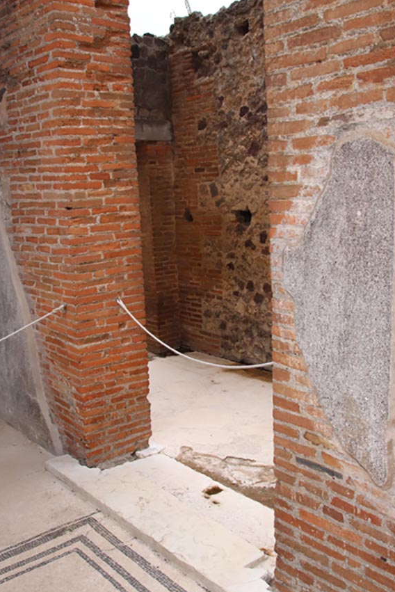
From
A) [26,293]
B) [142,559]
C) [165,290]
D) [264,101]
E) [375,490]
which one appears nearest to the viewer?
[375,490]

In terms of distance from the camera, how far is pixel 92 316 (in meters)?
4.18

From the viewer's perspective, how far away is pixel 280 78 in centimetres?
245

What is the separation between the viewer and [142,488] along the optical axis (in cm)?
397

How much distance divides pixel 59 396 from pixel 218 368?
2.82m

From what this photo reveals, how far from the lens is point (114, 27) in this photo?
4069mm

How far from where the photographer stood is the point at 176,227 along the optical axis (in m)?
7.80

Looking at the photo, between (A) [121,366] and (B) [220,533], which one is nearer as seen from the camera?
(B) [220,533]

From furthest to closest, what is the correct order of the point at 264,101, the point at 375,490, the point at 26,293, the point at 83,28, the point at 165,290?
the point at 165,290 > the point at 264,101 > the point at 26,293 > the point at 83,28 > the point at 375,490

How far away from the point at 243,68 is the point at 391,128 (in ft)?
15.4

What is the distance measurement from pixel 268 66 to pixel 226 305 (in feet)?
16.0

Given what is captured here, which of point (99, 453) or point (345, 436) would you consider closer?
point (345, 436)

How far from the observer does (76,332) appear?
413 cm

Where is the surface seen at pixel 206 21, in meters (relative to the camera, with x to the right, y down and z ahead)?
(0.10, -3.04, 6.75)

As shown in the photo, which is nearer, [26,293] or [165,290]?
[26,293]

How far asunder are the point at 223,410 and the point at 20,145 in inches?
116

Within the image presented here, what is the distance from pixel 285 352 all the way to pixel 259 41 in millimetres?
4514

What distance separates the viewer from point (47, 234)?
4208 millimetres

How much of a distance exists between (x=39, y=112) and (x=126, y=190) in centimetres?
76

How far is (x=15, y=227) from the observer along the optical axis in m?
4.59

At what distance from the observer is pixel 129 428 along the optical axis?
4.51m

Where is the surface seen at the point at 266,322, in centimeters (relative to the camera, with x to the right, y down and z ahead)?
(77, 29, 673)

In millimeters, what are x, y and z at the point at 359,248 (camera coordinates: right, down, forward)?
(606, -179, 2261)
